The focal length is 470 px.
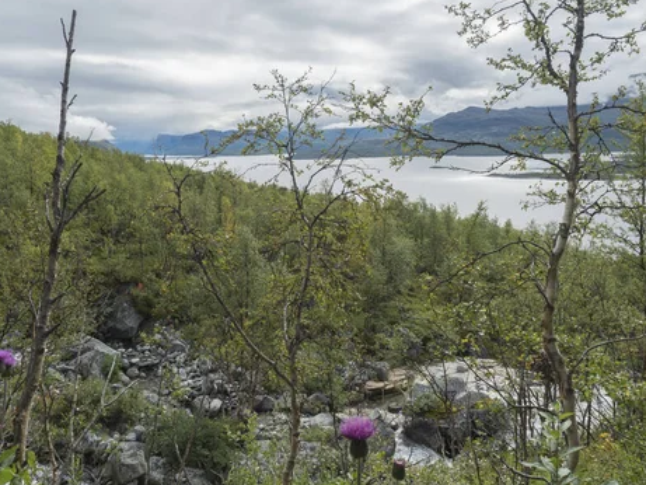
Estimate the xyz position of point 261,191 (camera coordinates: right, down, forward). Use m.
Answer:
(-0.54, -0.44, 4.01)

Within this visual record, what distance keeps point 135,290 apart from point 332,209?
110ft

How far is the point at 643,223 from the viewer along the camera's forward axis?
14.1m

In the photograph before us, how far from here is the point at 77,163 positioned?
2.24 metres

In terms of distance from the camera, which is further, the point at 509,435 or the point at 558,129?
the point at 509,435

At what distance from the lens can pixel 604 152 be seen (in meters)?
5.69

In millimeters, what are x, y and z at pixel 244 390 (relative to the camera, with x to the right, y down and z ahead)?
(-3659, 6859, 21207)

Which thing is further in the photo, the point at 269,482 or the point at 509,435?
the point at 509,435

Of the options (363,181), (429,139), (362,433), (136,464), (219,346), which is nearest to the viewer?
(362,433)

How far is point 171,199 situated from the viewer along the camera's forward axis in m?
3.75

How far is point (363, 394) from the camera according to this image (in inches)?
751

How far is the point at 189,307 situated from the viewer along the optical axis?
24.6 m

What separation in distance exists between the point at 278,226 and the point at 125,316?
1312 inches

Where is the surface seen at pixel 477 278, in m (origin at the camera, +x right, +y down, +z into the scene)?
(1.98, 0.47, 6.21)

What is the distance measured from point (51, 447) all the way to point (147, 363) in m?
26.0

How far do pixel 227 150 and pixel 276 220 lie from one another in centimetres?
77

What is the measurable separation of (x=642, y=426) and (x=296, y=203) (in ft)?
17.4

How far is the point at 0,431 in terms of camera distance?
166 cm

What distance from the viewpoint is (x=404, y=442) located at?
61.0ft

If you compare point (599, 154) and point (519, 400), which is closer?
point (599, 154)

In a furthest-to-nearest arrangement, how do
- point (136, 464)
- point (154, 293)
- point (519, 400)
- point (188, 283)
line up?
point (154, 293)
point (188, 283)
point (136, 464)
point (519, 400)

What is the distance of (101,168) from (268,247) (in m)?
48.6

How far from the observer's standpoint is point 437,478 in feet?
21.7
